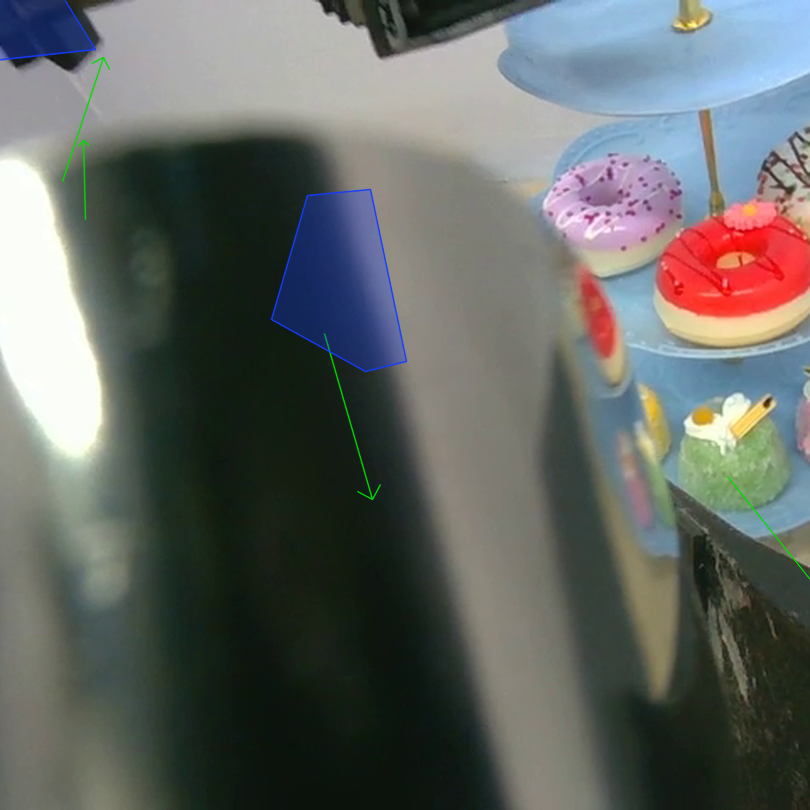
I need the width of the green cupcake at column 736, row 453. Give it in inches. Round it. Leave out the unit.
2
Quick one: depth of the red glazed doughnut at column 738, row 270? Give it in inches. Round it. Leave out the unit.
12
